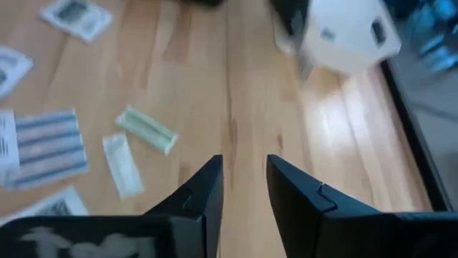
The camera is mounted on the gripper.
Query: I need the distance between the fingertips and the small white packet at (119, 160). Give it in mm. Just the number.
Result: 157
